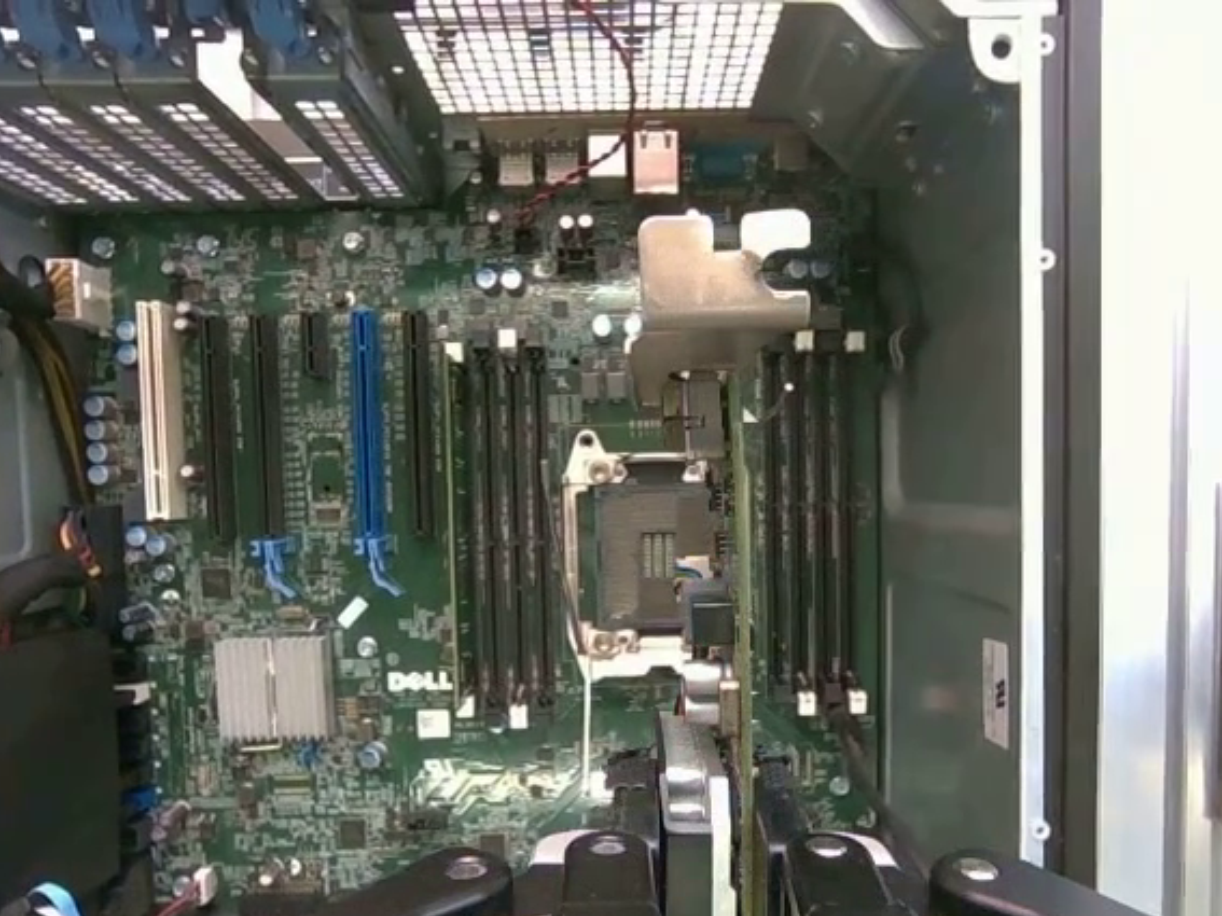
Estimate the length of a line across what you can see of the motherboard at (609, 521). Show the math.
True size ≈ 30.8 cm
Edge pixels: (129, 577), (876, 490)
Size in pixels = √((876 - 129)² + (577 - 490)²) = 752 px
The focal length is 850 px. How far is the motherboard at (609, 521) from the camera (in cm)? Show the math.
Depth = focal length · true size / size in pixels = 850 · 30.8 / 752 = 34.8 cm
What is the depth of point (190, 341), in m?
0.341
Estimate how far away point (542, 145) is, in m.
0.325
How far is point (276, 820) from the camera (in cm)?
35.1
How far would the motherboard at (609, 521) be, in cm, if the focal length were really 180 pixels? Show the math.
Depth = focal length · true size / size in pixels = 180 · 30.8 / 752 = 7.4 cm
